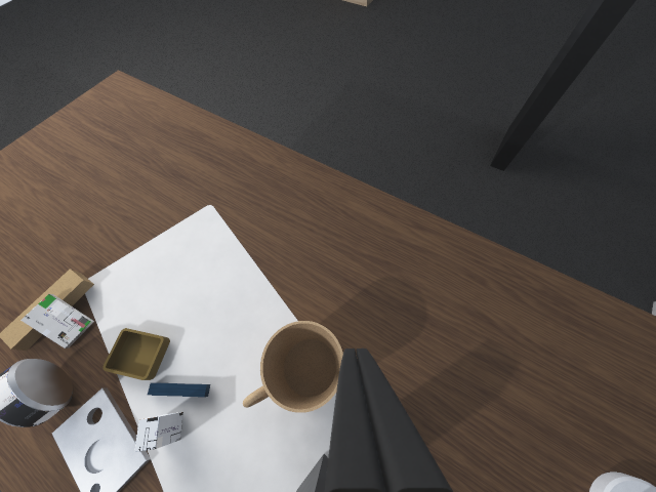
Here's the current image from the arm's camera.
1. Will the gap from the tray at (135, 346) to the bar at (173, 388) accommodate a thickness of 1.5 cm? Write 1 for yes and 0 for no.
0
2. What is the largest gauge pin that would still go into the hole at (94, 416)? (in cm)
2.1
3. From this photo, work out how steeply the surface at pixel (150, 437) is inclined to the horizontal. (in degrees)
0
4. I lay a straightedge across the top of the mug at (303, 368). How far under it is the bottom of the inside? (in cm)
8.7
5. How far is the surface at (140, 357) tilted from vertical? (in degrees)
90
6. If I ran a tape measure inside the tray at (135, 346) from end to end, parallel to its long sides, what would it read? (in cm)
6.5
